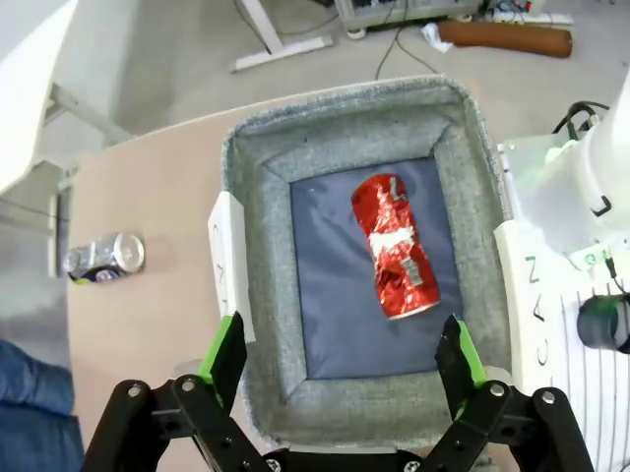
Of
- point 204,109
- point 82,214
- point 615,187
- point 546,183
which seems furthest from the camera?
point 204,109

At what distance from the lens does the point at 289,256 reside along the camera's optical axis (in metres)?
0.364

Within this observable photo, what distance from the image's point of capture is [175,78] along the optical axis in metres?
1.536

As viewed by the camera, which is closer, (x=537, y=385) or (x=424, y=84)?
(x=537, y=385)

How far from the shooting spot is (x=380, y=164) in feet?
1.206

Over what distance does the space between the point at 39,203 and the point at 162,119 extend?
86.4cm

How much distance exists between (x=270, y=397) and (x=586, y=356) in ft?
1.487

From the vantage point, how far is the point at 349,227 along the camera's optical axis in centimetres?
36.1

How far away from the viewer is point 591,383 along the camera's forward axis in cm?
38.9

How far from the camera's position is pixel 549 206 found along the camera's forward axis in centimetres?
38.7

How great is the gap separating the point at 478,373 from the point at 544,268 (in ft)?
1.374

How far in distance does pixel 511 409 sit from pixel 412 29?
1.554 metres

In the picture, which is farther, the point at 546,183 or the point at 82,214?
the point at 82,214

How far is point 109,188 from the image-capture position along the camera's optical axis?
46.2cm

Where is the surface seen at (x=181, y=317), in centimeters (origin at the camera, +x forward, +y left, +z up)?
(39.4, 15.7, -8.9)

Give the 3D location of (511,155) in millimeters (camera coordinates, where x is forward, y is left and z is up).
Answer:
(451, -283, 123)

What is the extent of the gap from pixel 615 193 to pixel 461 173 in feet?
0.550

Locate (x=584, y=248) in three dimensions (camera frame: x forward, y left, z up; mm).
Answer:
(357, -337, -9)

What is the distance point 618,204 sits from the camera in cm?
26.4

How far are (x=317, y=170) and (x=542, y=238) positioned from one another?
0.318 meters

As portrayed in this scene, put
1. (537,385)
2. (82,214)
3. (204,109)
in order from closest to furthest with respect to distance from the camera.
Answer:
(537,385), (82,214), (204,109)

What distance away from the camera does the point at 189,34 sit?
1.587m
